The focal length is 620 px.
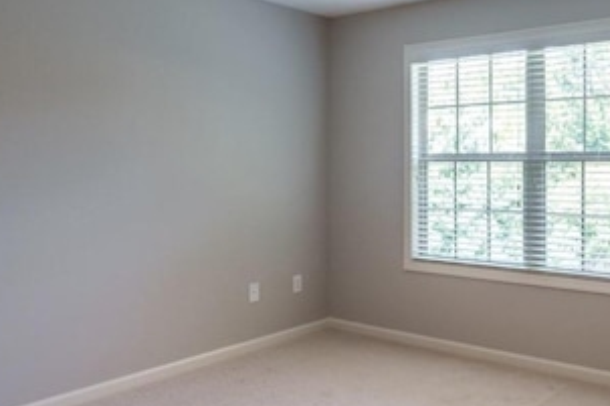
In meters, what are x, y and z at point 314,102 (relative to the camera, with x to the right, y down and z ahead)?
(0.10, -0.78, 4.79)

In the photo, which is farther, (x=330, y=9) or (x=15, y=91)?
(x=330, y=9)

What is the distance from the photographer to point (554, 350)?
11.8 ft

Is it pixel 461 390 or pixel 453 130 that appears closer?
pixel 461 390

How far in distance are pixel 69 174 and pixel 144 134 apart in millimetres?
488

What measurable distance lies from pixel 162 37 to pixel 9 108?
3.19 ft

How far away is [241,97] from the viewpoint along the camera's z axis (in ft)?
14.2

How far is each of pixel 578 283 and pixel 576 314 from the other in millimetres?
184

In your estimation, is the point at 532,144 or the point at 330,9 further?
the point at 330,9

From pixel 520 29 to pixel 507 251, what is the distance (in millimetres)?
1437

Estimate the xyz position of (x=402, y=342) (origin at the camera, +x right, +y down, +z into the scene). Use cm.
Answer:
(73, 100, 443)

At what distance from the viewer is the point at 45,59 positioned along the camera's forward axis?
11.5 ft

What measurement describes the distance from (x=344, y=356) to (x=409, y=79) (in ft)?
6.50

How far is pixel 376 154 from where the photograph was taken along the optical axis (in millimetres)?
4591

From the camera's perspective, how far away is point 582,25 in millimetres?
3397

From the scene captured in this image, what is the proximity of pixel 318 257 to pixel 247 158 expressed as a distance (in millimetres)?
1008

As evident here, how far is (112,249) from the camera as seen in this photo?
3783 mm

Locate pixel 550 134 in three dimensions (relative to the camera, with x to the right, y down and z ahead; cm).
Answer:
(153, -43, 362)

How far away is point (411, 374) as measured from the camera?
3.77m

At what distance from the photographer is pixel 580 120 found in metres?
3.47

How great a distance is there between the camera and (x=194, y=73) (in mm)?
4096
